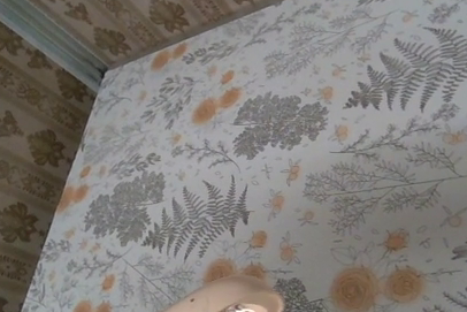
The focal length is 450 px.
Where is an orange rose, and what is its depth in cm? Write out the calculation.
Position in the image: (353, 291)
Edges: (330, 290), (377, 290)
Apparent span = 377 - 330 = 47 px
Actual span: about 4.0 cm
Distance = focal length * actual span / apparent span = 450 * 4.0 / 47 = 38.3 cm
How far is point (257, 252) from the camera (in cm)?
45.1
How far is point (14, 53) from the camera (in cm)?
74.8
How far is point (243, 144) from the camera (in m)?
0.527
